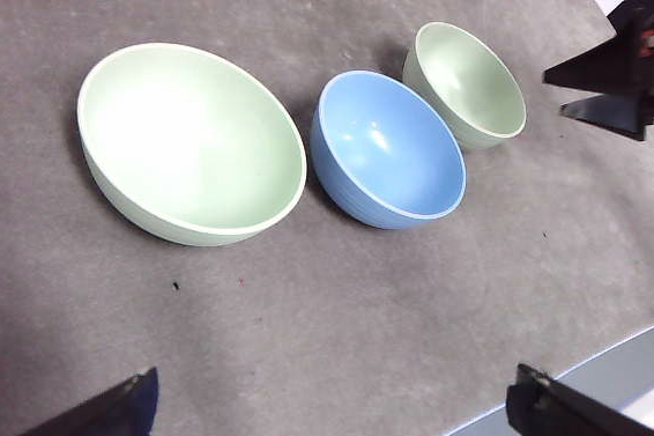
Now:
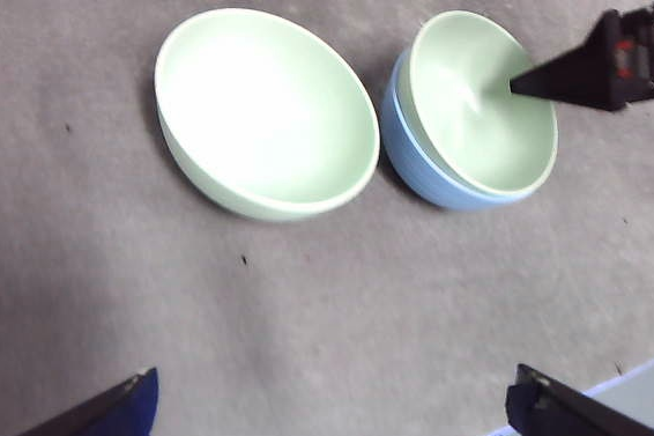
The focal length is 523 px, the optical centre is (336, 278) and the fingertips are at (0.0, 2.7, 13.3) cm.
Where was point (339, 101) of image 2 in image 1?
[264, 129]
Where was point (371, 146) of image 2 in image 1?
[298, 171]
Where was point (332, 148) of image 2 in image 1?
[259, 174]
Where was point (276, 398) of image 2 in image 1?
[212, 421]
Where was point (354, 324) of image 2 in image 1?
[289, 344]
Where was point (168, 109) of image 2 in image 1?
[92, 140]
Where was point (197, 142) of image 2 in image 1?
[124, 172]
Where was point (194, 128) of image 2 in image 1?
[121, 158]
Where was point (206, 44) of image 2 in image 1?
[131, 77]
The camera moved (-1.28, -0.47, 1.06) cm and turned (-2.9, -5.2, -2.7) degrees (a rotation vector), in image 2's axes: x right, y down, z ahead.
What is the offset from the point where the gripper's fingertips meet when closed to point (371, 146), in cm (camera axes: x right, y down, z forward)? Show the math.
Same point in image 1: (298, 171)
Lens distortion: small
Corrected for the turn = (298, 171) rotated by (2.9, 5.2, 2.7) degrees = (351, 143)
Disparity in x = 351 - 371 = -20 px
Pixels from centre = 351 - 336 = 15 px
Depth = (focal length * move right - pixels from centre * move ahead) / disparity = (523 * (-1.28) - 15 * 1.06) / (-20) = (-669.44 - 15.9) / (-20) = -685.34 / (-20) = 34.3 cm
Right of the camera = (x - centre x) * depth / focal length = (371 - 336) * 34.3 / 523 = 2.3 cm
Down from the camera = (y - centre y) * depth / focal length = (146 - 278) * 34.3 / 523 = -8.7 cm
From the fingertips = (right, down, depth) - fingertips = (2.3, -8.7, 34.3) - (0.0, 2.7, 13.3) = (2.3, -11.4, 21.0) cm
Would the fingertips close on that exact spot? no
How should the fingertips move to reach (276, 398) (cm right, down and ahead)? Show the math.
Same point in image 1: (212, 421)
Lens distortion: small
Corrected for the turn = (212, 421) rotated by (2.9, 5.2, 2.7) degrees = (257, 386)
Disparity in x = 257 - 276 = -19 px
Pixels from centre = 257 - 336 = -79 px
Depth = (focal length * move right - pixels from centre * move ahead) / disparity = (523 * (-1.28) - (-79) * 1.06) / (-19) = (-669.44 - (-83.74)) / (-19) = -585.7 / (-19) = 30.8 cm
Right of the camera = (x - centre x) * depth / focal length = (276 - 336) * 30.8 / 523 = -3.5 cm
Down from the camera = (y - centre y) * depth / focal length = (398 - 278) * 30.8 / 523 = 7.1 cm
From the fingertips = (right, down, depth) - fingertips = (-3.5, 7.1, 30.8) - (0.0, 2.7, 13.3) = (-3.5, 4.4, 17.5) cm
Would the fingertips close on that exact spot? no
